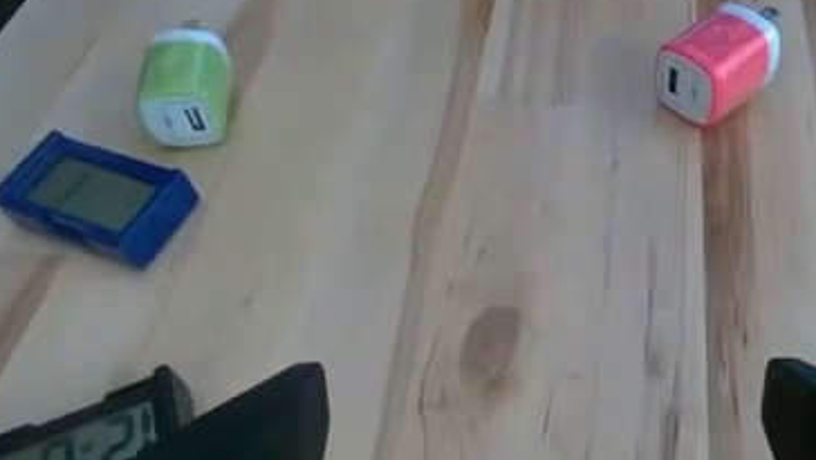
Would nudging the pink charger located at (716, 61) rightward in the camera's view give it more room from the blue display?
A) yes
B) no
A
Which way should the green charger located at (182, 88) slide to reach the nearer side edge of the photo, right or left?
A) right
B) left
B
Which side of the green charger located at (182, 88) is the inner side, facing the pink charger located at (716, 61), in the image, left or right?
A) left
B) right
B
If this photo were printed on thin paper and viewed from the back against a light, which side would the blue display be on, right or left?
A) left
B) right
B
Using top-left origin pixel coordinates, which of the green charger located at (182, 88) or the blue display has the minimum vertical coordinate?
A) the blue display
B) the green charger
B
